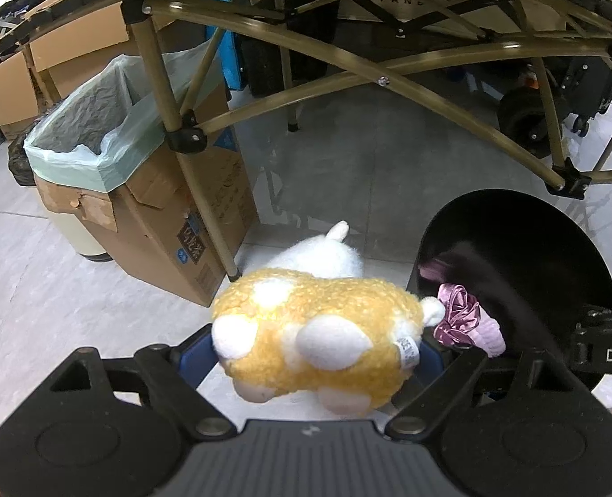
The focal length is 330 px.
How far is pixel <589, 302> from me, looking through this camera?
Depth: 25.0 centimeters.
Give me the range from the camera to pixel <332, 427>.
The camera is 6.0 centimeters from pixel <332, 427>.
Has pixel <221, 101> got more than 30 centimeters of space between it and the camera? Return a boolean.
true
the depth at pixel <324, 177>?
Somewhere near 70.1 centimeters.
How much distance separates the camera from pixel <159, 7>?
Around 18.8 centimeters.
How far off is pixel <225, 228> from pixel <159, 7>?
It comes to 38.0 centimeters.
